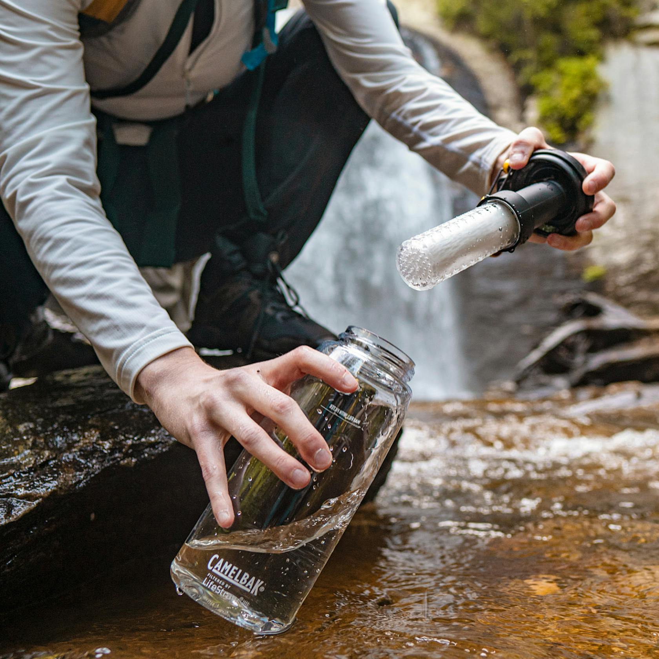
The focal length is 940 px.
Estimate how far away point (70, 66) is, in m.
0.727
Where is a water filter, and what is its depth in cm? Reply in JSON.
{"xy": [501, 220], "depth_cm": 67.6}
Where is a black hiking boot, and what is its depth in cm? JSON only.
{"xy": [251, 304], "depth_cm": 94.9}
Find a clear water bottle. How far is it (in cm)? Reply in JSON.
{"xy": [303, 516], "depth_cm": 60.5}
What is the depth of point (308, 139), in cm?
99.1
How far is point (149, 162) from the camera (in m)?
0.964
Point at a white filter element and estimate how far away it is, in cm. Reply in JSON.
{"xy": [457, 245], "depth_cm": 63.3}
